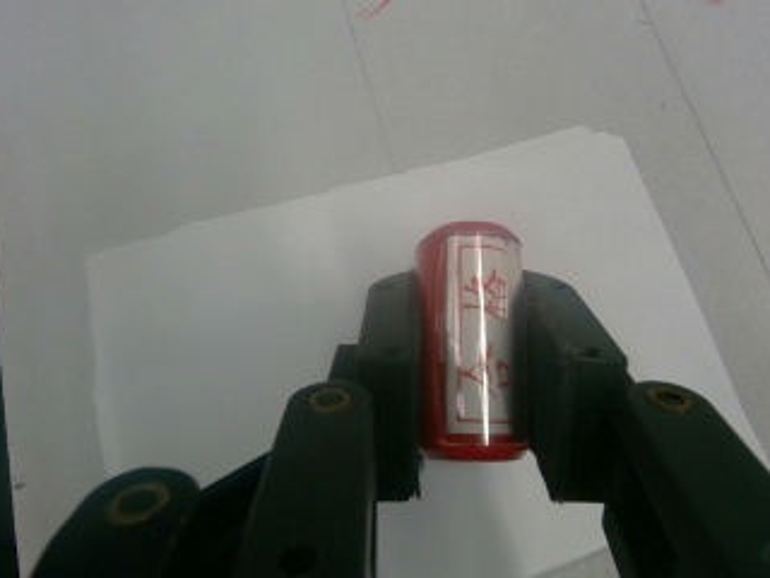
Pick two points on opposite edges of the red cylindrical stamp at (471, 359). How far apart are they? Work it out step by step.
True size ≈ 4.2 cm
Edge pixels: (468, 222), (474, 458)
Size in pixels = √((474 - 468)² + (458 - 222)²) = 236 px
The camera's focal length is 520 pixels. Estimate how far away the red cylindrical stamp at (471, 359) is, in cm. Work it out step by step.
Depth = focal length × true size / size in pixels = 520 × 4.2 / 236 = 9.3 cm
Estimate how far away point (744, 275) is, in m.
0.142
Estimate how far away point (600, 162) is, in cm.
14.8
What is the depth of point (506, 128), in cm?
15.0
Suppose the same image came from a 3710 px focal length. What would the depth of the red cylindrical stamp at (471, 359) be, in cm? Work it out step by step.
Depth = focal length × true size / size in pixels = 3710 × 4.2 / 236 = 66.0 cm
